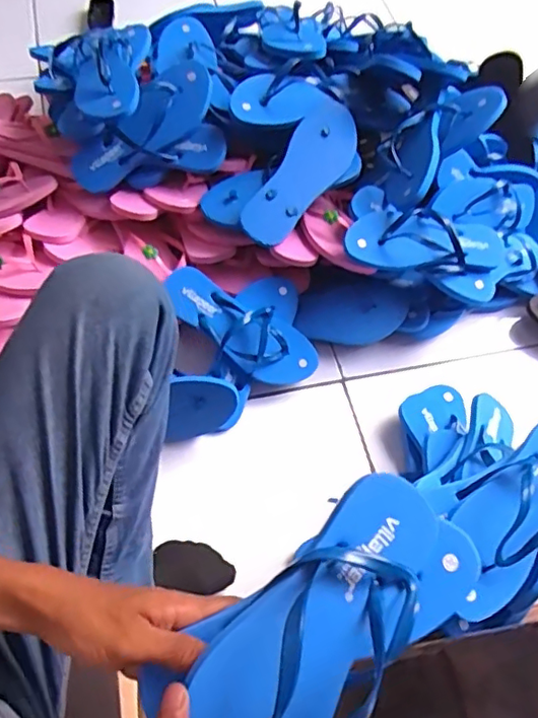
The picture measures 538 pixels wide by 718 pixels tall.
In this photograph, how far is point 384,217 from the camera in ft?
2.77

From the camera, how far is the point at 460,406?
2.828ft

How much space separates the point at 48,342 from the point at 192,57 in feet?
1.92

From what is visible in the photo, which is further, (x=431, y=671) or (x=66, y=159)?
(x=66, y=159)

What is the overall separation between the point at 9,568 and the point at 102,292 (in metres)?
0.20

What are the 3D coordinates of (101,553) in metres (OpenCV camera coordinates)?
(-0.159, 0.185, 0.556)

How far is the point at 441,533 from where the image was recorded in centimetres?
41.3

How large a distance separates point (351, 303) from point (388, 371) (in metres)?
0.12

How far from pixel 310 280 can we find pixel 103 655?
0.63 meters

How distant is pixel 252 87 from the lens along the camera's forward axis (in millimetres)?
858

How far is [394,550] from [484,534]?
8.71 inches

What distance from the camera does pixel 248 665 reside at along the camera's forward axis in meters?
0.36

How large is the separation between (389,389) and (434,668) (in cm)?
48.2

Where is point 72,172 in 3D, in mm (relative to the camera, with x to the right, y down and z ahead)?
(-298, -282, 916)

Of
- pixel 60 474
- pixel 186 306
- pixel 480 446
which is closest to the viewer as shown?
pixel 60 474

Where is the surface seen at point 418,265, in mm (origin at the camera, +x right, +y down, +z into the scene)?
(208, -130, 820)

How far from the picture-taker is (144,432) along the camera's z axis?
52.8 centimetres

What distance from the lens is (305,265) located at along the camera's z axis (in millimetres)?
854

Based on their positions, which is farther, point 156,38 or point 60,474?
point 156,38

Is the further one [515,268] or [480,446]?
[515,268]

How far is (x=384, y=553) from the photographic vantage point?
0.39 meters

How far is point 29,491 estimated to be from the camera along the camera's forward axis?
1.459ft

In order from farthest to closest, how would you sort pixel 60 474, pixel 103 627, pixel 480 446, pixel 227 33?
pixel 227 33, pixel 480 446, pixel 60 474, pixel 103 627
